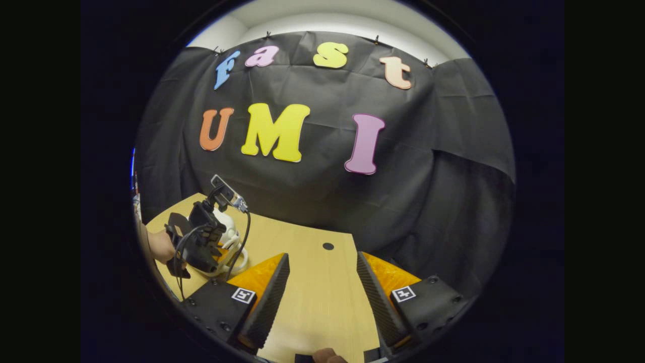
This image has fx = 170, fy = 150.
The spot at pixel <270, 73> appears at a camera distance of 631 mm.
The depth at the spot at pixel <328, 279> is 479 mm.
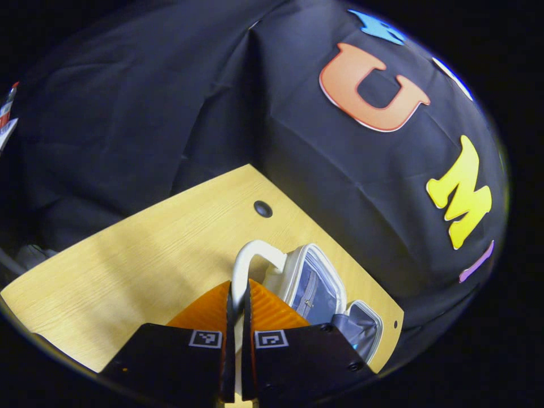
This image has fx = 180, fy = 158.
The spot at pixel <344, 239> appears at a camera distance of 536 mm.
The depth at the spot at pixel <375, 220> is 472 mm.
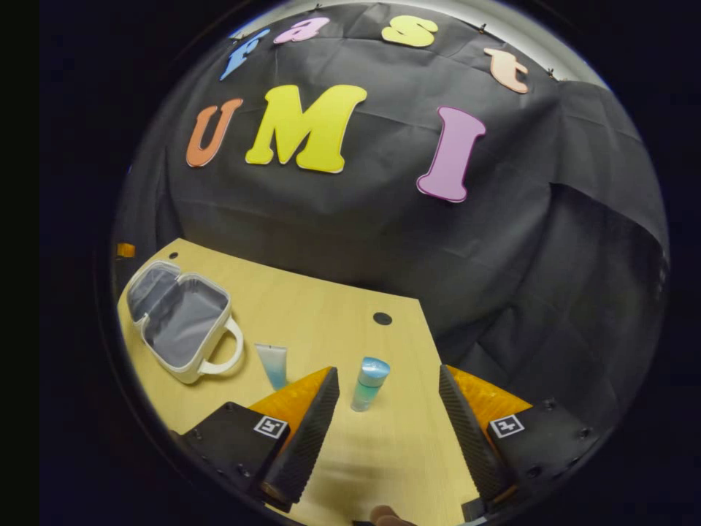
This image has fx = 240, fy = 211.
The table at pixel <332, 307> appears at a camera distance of 621 mm.
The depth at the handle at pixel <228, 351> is 399 mm.
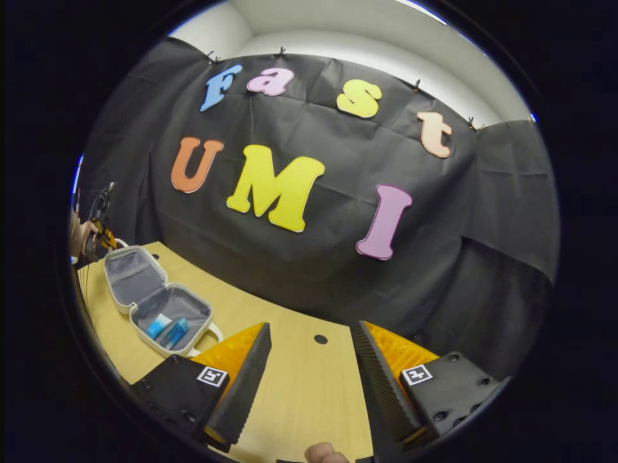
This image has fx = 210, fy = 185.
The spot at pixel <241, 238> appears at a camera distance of 784 mm.
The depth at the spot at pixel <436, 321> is 730 mm.
